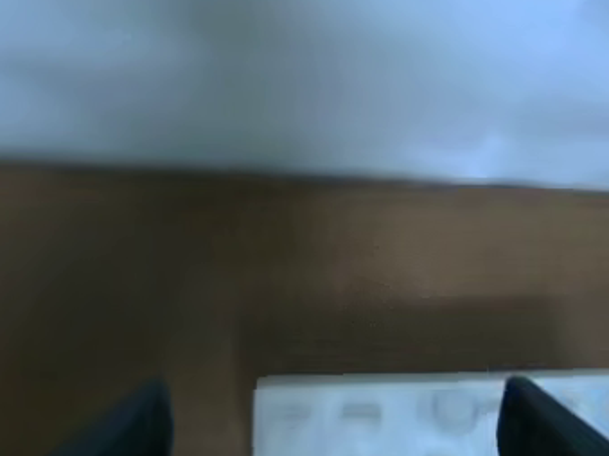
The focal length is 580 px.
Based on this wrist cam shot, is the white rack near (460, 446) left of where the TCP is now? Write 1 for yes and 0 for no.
0

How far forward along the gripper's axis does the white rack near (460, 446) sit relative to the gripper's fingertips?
The along-axis distance from the fingertips to the white rack near (460, 446) works out to 99 mm.

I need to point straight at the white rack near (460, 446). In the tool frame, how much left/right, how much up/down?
The in-plane displacement from the gripper axis to the white rack near (460, 446) amounts to 47 mm right and 122 mm down.

